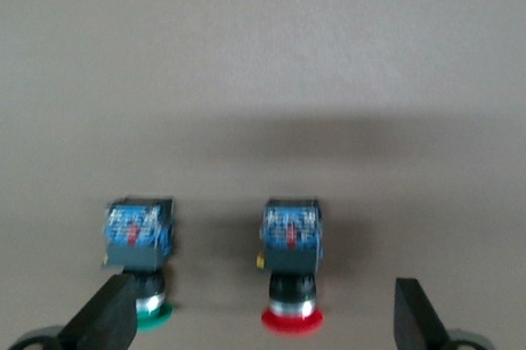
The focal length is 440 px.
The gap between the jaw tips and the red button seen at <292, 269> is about 10cm.
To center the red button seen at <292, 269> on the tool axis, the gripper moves 1cm to the right and 4cm down.
